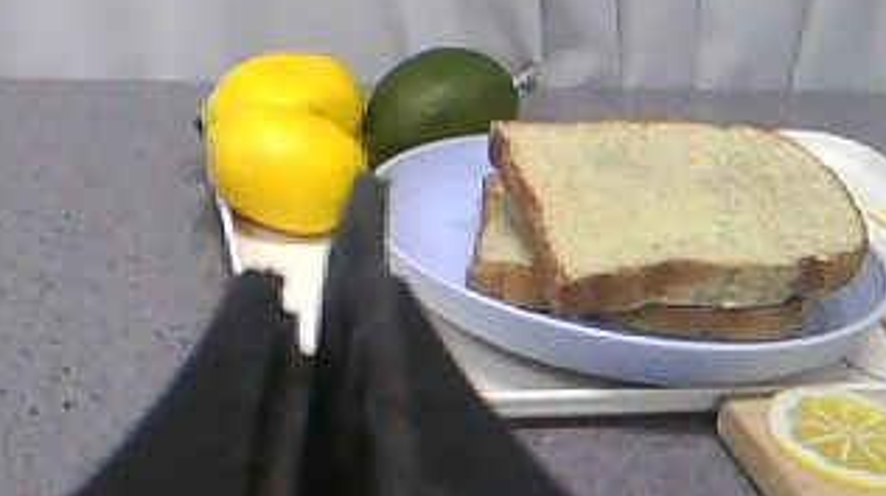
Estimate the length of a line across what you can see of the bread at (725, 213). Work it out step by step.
Real size ≈ 14.0 cm
Edge pixels: (519, 219), (858, 210)
Apparent size = √((858 − 519)² + (219 − 210)²) = 339 px
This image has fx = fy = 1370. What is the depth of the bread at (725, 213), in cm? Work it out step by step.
Distance from the camera = focal length × real size ÷ apparent size = 1370 × 14.0 ÷ 339 = 56.6 cm
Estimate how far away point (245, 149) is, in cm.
61.6
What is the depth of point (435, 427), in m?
0.09
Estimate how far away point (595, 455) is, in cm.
49.4
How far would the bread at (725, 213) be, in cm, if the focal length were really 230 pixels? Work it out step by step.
Distance from the camera = focal length × real size ÷ apparent size = 230 × 14.0 ÷ 339 = 9.5 cm
